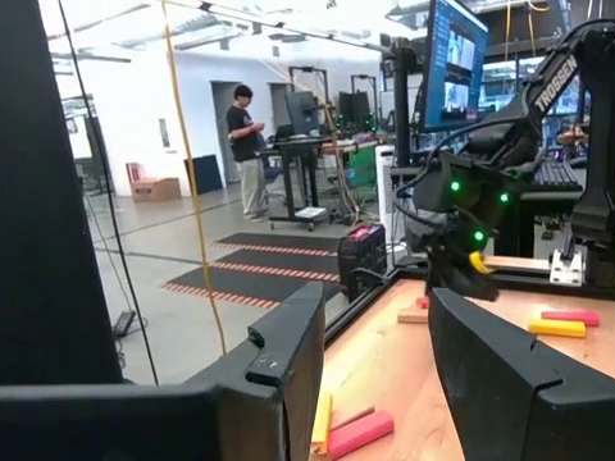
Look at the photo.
**Should the gripper go up or down in the onboard camera view so it's aimed squarely at the red block at (373, 427)?**
down

**How far in front of the end effector tip, along its axis, is the red block at (373, 427)?**
243 mm

